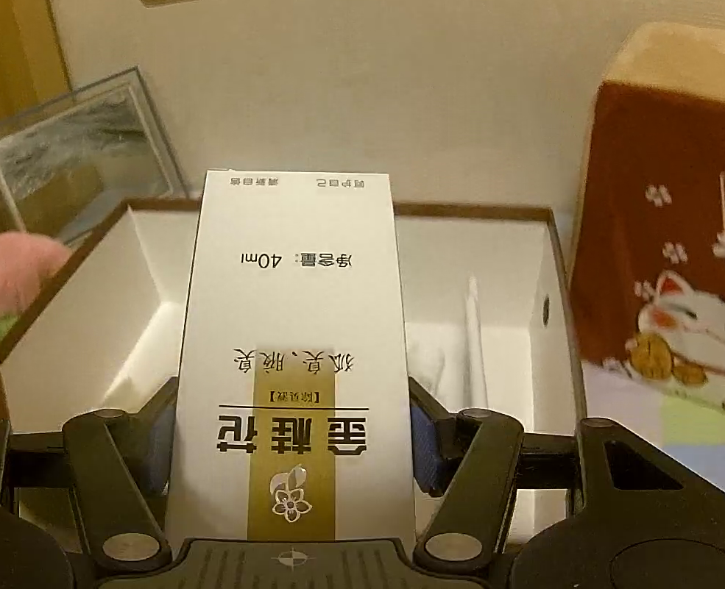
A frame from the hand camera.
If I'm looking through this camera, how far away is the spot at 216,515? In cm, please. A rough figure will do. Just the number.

10

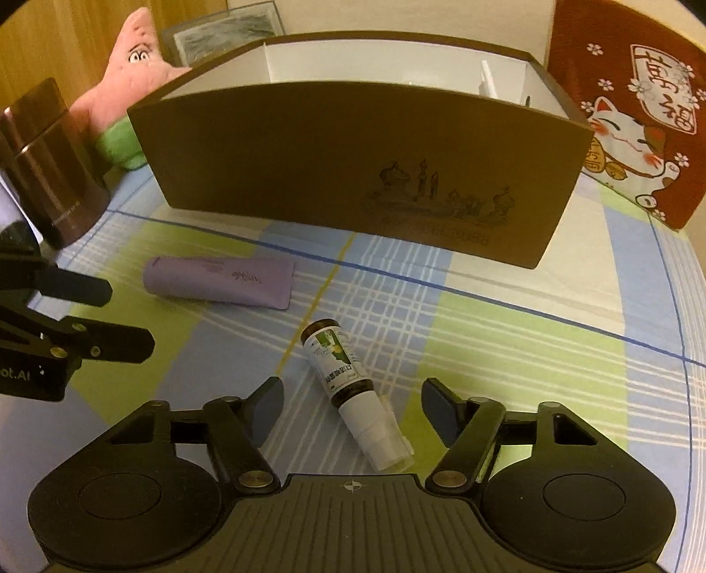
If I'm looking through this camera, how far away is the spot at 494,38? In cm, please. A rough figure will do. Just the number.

37

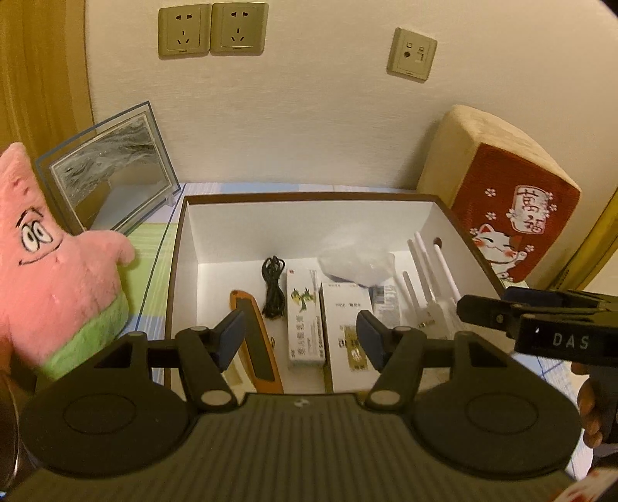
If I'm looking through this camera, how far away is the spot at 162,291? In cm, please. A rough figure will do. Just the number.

34

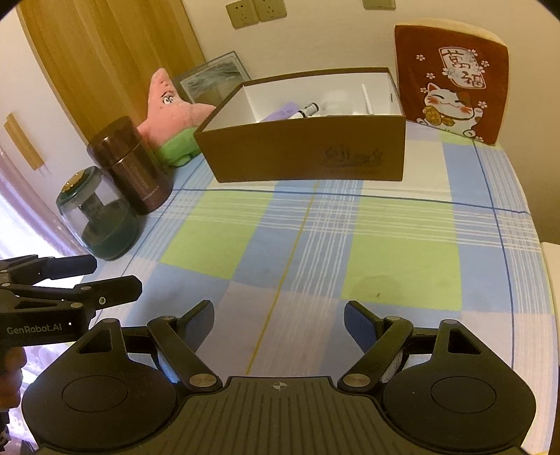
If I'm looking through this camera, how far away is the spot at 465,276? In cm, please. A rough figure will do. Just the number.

26

